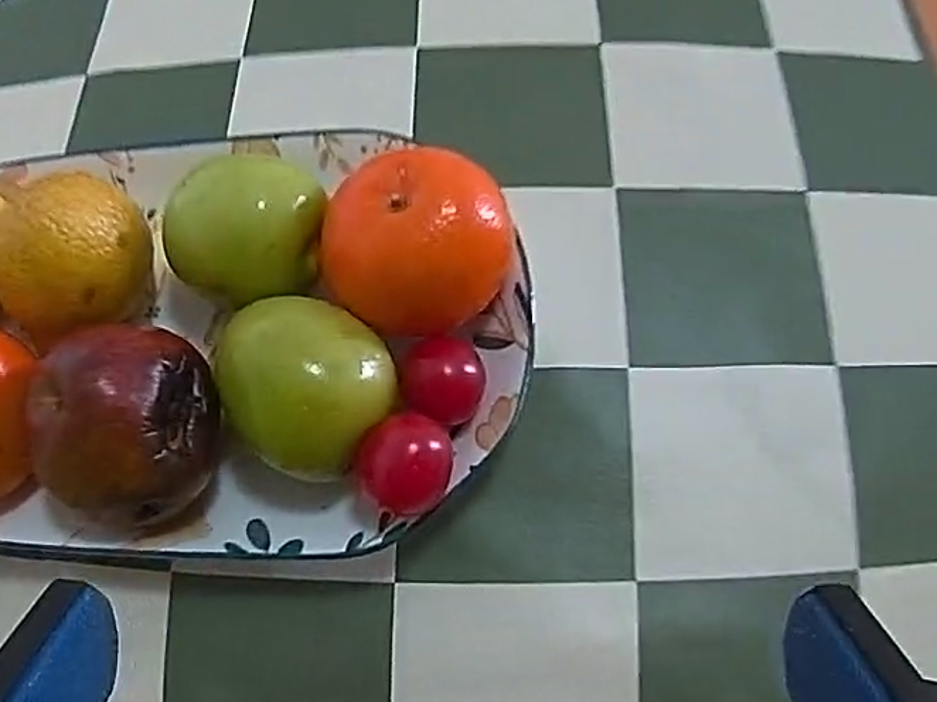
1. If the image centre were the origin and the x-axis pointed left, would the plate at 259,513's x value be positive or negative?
positive
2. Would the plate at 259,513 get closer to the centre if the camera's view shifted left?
yes
